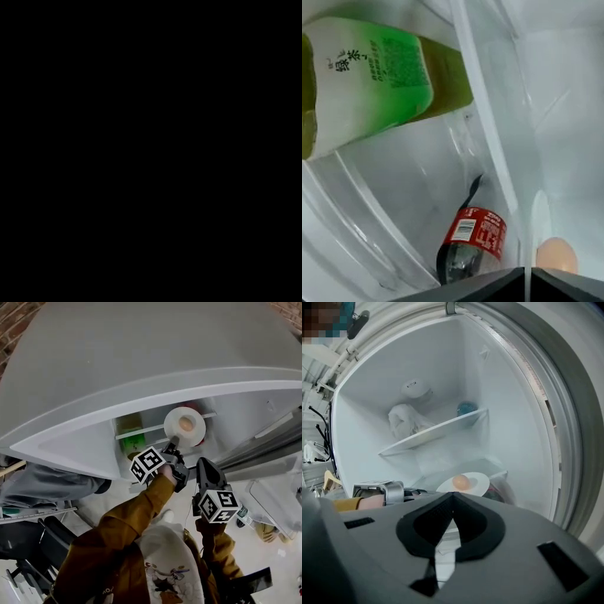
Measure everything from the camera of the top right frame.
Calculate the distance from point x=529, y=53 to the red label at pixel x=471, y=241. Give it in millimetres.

Somewhere around 362 mm.

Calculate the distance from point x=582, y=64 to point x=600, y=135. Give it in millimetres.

Somewhere around 163 mm.

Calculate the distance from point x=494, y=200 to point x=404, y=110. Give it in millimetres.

Somewhere around 242 mm.

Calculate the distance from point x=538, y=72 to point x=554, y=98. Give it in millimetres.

Somewhere around 64 mm.

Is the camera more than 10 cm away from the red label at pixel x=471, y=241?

Yes.

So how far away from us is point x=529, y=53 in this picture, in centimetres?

Point x=529, y=53 sits about 30.0 cm away.

